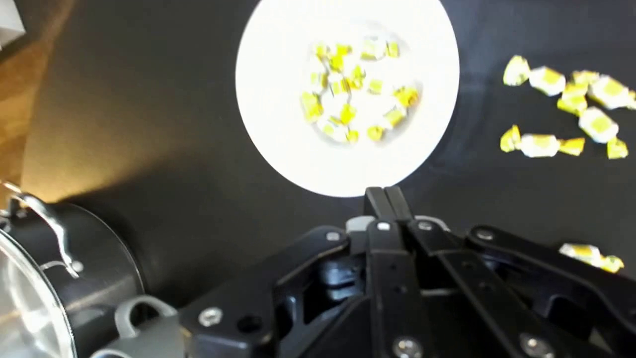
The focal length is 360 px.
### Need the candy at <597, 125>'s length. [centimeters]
2.8

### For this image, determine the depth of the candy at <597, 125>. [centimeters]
27.1

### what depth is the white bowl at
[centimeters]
30.8

